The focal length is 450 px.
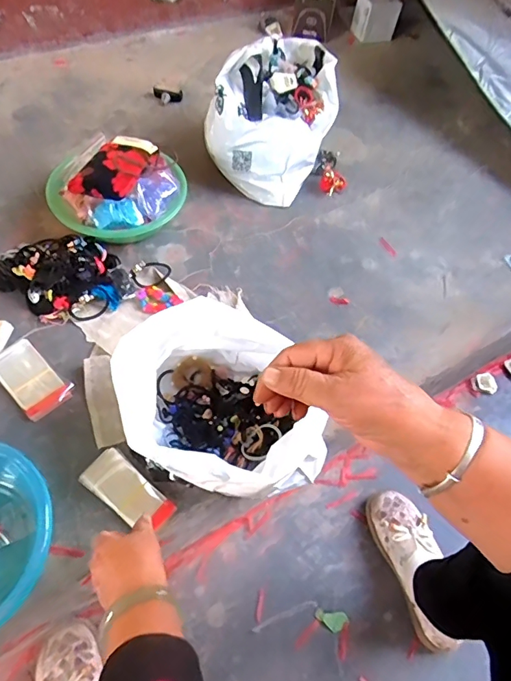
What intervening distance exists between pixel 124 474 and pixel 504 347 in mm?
703

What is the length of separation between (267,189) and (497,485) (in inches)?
29.44

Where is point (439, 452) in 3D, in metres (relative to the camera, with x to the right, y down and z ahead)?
(0.118, 0.071, 0.288)

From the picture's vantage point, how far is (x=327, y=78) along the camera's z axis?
0.946m

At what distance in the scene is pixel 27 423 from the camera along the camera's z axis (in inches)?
24.87

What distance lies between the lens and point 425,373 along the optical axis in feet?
2.389

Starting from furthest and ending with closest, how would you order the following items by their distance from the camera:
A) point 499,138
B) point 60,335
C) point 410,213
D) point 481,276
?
point 499,138 → point 410,213 → point 481,276 → point 60,335

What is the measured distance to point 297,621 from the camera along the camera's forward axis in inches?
27.59

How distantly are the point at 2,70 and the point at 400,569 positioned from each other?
1429 mm

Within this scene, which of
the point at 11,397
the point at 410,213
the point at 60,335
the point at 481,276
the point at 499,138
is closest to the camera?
the point at 11,397

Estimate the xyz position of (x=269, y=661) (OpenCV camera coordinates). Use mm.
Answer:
(21, 482, 676)

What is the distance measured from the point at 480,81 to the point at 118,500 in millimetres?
1221

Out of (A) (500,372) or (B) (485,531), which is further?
(A) (500,372)

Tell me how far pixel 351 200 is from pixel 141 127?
0.506 meters

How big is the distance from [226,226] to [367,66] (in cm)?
80.8

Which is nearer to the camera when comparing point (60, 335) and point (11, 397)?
point (11, 397)

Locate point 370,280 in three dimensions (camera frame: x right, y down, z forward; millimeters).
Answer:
(217, -113, 851)

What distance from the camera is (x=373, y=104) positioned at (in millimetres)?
1237

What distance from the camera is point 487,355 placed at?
83.5 centimetres

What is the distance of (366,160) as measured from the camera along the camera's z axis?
3.444 feet

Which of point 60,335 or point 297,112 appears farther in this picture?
point 297,112

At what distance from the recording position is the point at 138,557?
17.35 inches

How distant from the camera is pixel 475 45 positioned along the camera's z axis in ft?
3.833
